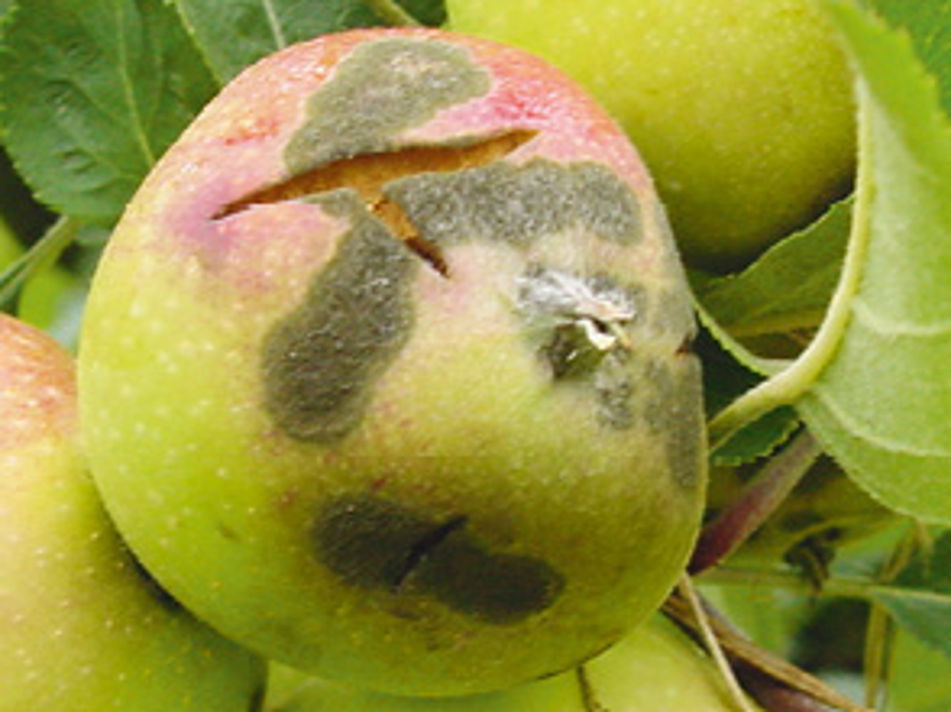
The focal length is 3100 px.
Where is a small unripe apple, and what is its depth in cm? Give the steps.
Location: (402, 367)
Opposite edges: (292, 50), (506, 684)
Size in the image = √((506 - 292)² + (684 - 50)²) = 669 px
Physical size ≈ 5.9 cm
Distance from the camera = focal length × physical size / size in the image = 3100 × 5.9 / 669 = 27.3 cm
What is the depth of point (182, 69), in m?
0.327
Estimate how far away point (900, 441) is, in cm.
27.6
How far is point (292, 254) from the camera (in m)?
0.270
